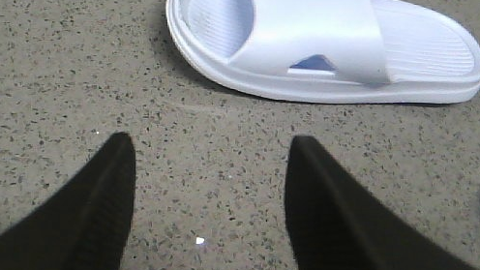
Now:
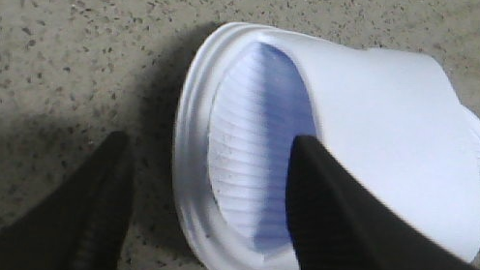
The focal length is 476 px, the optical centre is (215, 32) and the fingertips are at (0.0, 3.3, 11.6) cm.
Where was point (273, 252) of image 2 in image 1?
[233, 55]
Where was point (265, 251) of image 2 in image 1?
[230, 56]
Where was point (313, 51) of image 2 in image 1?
out of view
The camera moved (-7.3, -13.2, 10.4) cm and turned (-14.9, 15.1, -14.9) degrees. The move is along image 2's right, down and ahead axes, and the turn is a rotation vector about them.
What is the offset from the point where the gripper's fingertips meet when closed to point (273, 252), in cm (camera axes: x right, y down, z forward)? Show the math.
In image 1: (233, 55)
Lens distortion: small
With the camera's turn undone = (233, 55) rotated by (14.9, -15.1, 14.9) degrees = (115, -84)
Parallax in y = -84 - 252 = -336 px
Pixels from centre = -84 - 32 = -116 px
Depth = (focal length * move down - pixels from centre * move ahead) / parallax = (476 * (-13.2) - (-116) * 10.4) / (-336) = (-6283.2 - (-1206.4)) / (-336) = -5076.8 / (-336) = 15.1 cm
Right of the camera = (x - centre x) * depth / focal length = (273 - 215) * 15.1 / 476 = 1.8 cm
Down from the camera = (y - centre y) * depth / focal length = (252 - 32) * 15.1 / 476 = 7.0 cm
Offset = (right, down, depth) - fingertips = (1.8, 7.0, 15.1) - (0.0, 3.3, 11.6) = (1.8, 3.7, 3.5) cm
Between the fingers? no
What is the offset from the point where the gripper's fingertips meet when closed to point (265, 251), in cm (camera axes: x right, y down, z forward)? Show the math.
In image 1: (230, 56)
Lens distortion: small
With the camera's turn undone = (230, 56) rotated by (14.9, -15.1, 14.9) degrees = (112, -83)
Parallax in y = -83 - 251 = -334 px
Pixels from centre = -83 - 32 = -115 px
Depth = (focal length * move down - pixels from centre * move ahead) / parallax = (476 * (-13.2) - (-115) * 10.4) / (-334) = (-6283.2 - (-1196)) / (-334) = -5087.2 / (-334) = 15.2 cm
Right of the camera = (x - centre x) * depth / focal length = (265 - 215) * 15.2 / 476 = 1.6 cm
Down from the camera = (y - centre y) * depth / focal length = (251 - 32) * 15.2 / 476 = 7.0 cm
Offset = (right, down, depth) - fingertips = (1.6, 7.0, 15.2) - (0.0, 3.3, 11.6) = (1.6, 3.7, 3.6) cm
Between the fingers? no
